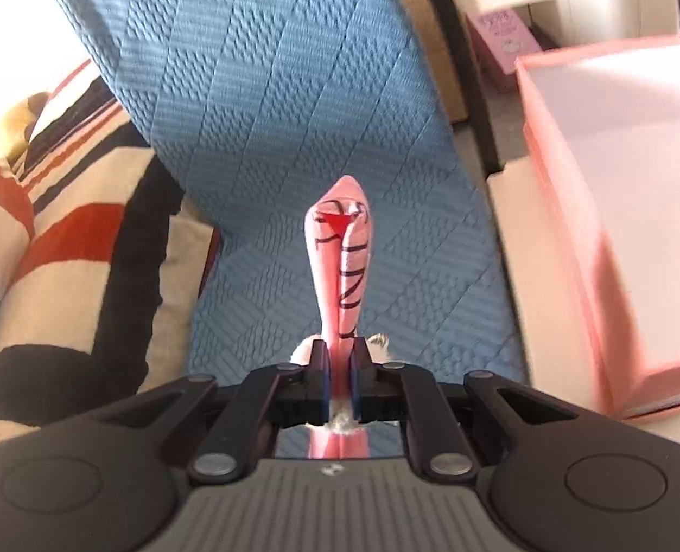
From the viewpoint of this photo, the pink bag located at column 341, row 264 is 0.110m away.
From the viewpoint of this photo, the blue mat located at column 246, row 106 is 0.399m away.
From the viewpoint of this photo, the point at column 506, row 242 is 0.358m away.
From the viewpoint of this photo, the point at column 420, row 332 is 0.338m away.
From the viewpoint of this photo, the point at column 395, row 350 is 0.338m away.
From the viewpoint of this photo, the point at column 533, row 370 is 0.282m away.
